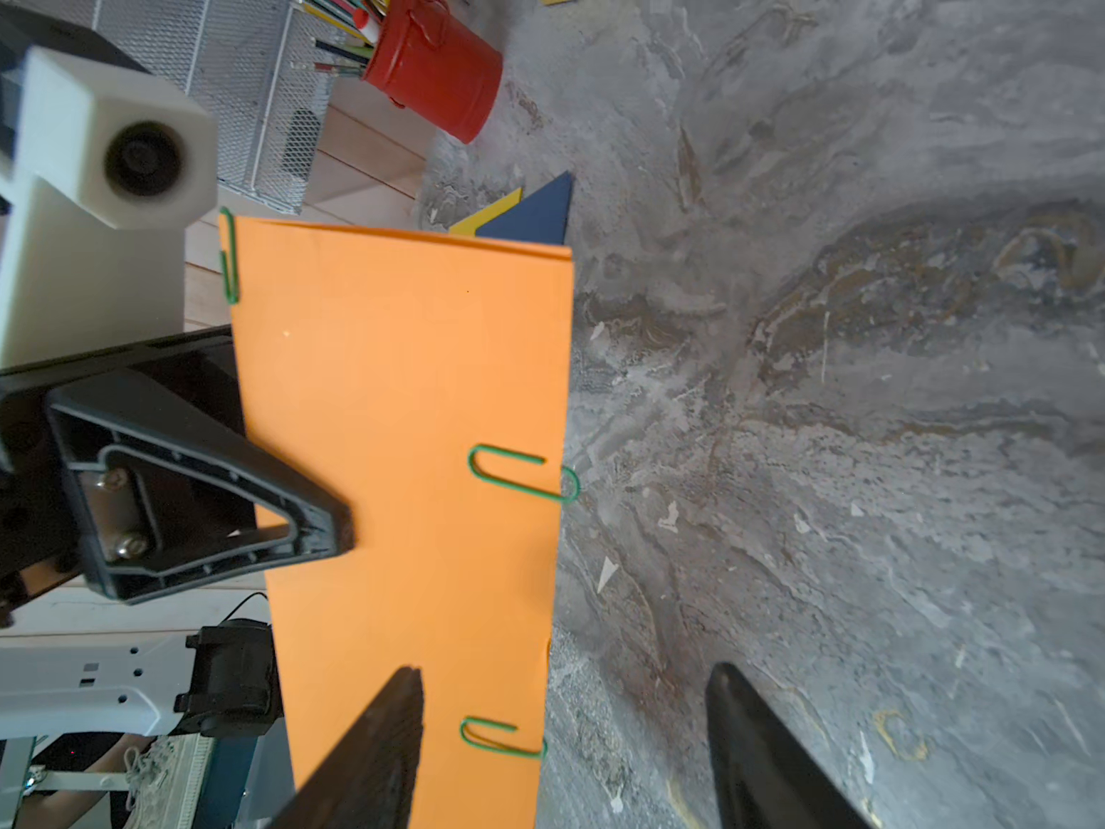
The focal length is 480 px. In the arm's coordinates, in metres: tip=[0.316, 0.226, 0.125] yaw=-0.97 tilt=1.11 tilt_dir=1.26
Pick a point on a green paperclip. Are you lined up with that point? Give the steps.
Green paperclip: pixel (517, 455)
Spot straight below the gripper: (831, 655)
Offset right in the picture ~ -0.012 m
Offset up in the picture ~ 0.047 m
Picture right, in the arm's axes = (cos(yaw), sin(yaw)) = (cos(-0.97), sin(-0.97)) = (0.565, -0.825)
Picture up, in the arm's axes = (-sin(yaw), cos(yaw)) = (0.825, 0.565)
Move = offset right * picture right + offset up * picture up = -0.012 * (0.565, -0.825) + 0.047 * (0.825, 0.565) = (0.032, 0.036) m
New position = tip + move = (0.316, 0.226) + (0.032, 0.036) = (0.348, 0.262) m
Length of the move = sqrt(0.032**2 + 0.036**2) = 0.048 m
Lined up (within 0.02 m)? 0.048 >= 0.02, so no
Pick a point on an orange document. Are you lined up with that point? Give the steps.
Orange document: pixel (403, 340)
Spot straight below the gripper: (831, 655)
Offset right in the picture ~ -0.020 m
Offset up in the picture ~ 0.070 m
Picture right, in the arm's axes = (cos(yaw), sin(yaw)) = (cos(-0.97), sin(-0.97)) = (0.565, -0.825)
Picture up, in the arm's axes = (-sin(yaw), cos(yaw)) = (0.825, 0.565)
Move = offset right * picture right + offset up * picture up = -0.020 * (0.565, -0.825) + 0.070 * (0.825, 0.565) = (0.046, 0.056) m
New position = tip + move = (0.316, 0.226) + (0.046, 0.056) = (0.362, 0.282) m
Length of the move = sqrt(0.046**2 + 0.056**2) = 0.072 m
Lined up (within 0.02 m)? 0.072 >= 0.02, so no
